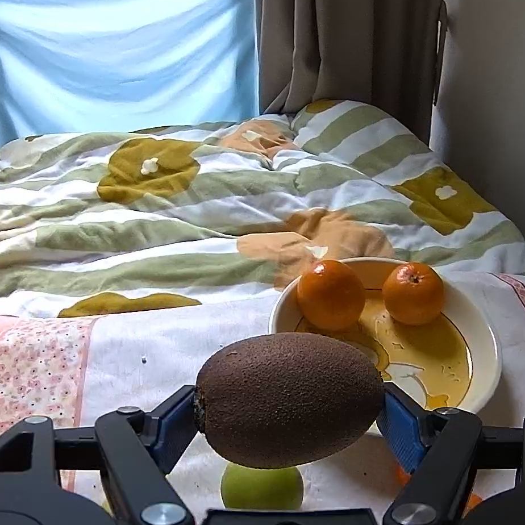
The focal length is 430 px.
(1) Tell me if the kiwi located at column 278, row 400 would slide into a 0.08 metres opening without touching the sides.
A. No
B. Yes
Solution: B
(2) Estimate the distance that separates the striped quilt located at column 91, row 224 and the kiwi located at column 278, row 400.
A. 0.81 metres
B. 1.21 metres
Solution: A
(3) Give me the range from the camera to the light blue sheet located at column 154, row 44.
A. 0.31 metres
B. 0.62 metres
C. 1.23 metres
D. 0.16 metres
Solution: C
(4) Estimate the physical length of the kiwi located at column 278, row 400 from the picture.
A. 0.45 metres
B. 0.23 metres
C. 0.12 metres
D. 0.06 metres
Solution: D
